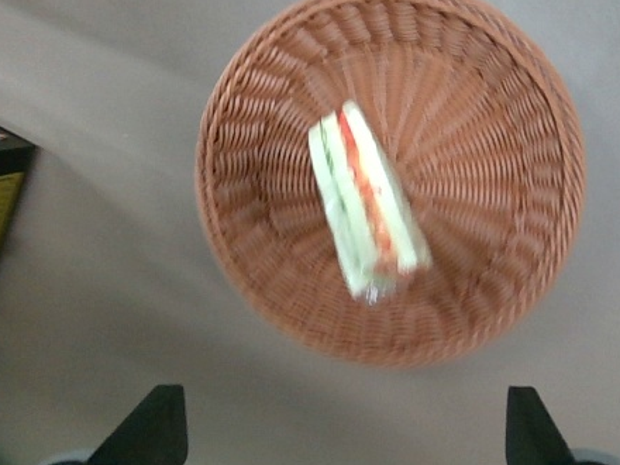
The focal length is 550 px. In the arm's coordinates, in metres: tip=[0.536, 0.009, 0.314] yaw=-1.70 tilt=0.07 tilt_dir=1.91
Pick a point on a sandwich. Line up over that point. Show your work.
Sandwich: pixel (367, 205)
Spot straight below the gripper: (390, 239)
Error right in the picture ~ -0.017 m
Error up in the picture ~ 0.019 m
Picture right, in the arm's axes = (cos(yaw), sin(yaw)) = (cos(-1.70), sin(-1.70)) = (-0.129, -0.992)
Picture up, in the arm's axes = (-sin(yaw), cos(yaw)) = (0.992, -0.129)
Move = error right * picture right + error up * picture up = -0.017 * (-0.129, -0.992) + 0.019 * (0.992, -0.129) = (0.021, 0.014) m
New position = tip + move = (0.536, 0.009) + (0.021, 0.014) = (0.557, 0.023) m
Distance to move = sqrt(0.021**2 + 0.014**2) = 0.025 m
Lined up before moving (within 0.02 m)? 0.025 >= 0.02, so no
